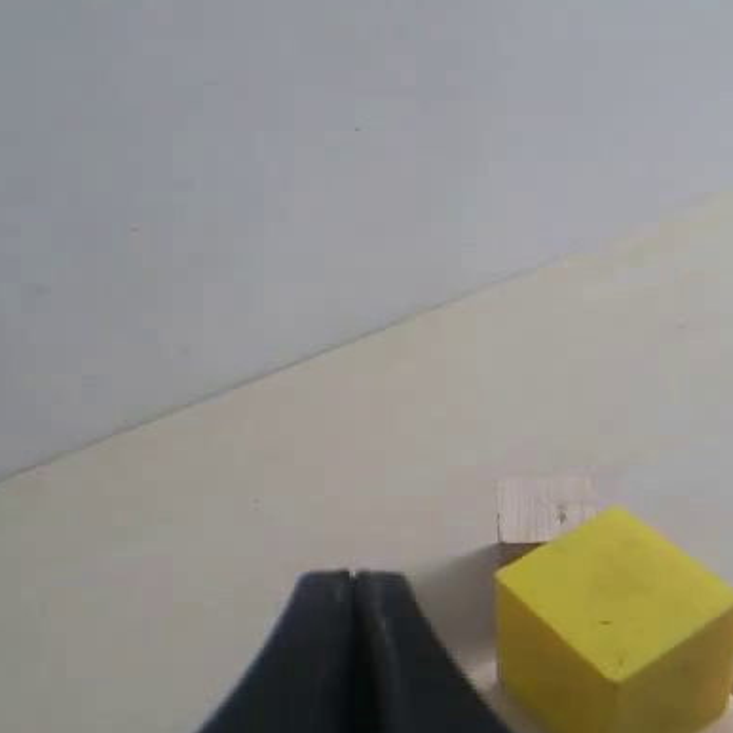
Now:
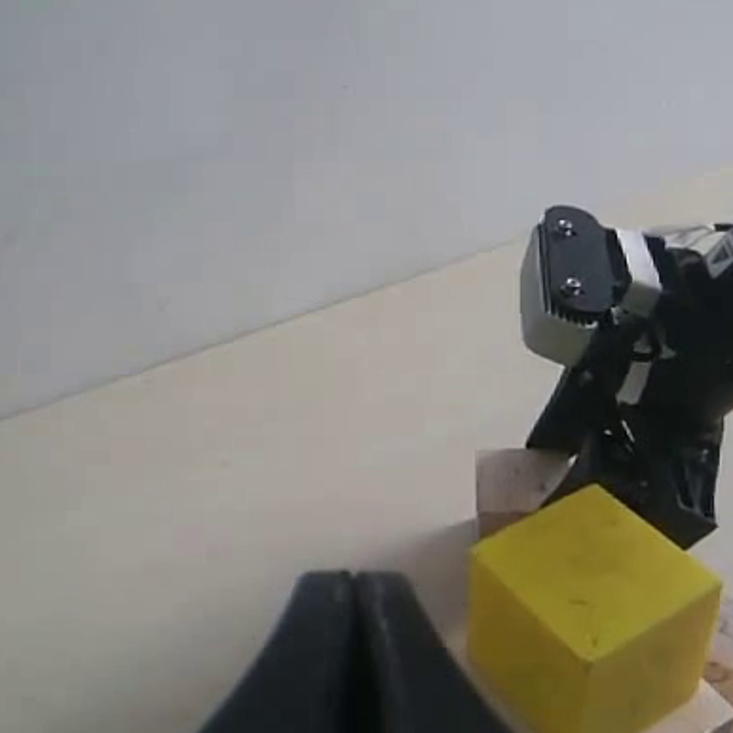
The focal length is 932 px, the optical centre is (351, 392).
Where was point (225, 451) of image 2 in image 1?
[249, 488]
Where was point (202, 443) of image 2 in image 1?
[227, 482]
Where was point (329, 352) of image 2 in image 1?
[348, 387]
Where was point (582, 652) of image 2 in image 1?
[609, 672]
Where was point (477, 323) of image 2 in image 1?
[493, 353]
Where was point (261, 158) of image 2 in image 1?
[274, 202]
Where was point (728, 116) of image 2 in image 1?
[731, 139]
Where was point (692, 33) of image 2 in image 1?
[691, 60]
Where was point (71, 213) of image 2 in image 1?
[93, 263]
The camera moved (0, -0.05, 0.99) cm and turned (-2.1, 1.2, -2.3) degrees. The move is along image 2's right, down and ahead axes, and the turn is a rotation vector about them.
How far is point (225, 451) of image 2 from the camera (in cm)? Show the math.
In image 1: (249, 488)
Lens distortion: small
With the camera's turn undone = (249, 488) rotated by (2.1, -1.2, 2.3) degrees = (226, 449)
Shift in y = 449 - 451 = -2 px, too small to triangulate
Estimated depth: about 59.1 cm
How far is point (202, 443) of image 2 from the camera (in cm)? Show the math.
In image 1: (227, 482)
Lens distortion: small
With the camera's turn undone = (227, 482) rotated by (2.1, -1.2, 2.3) degrees = (205, 442)
Shift in x = 205 - 202 = 3 px, too small to triangulate
Estimated depth: about 59.9 cm
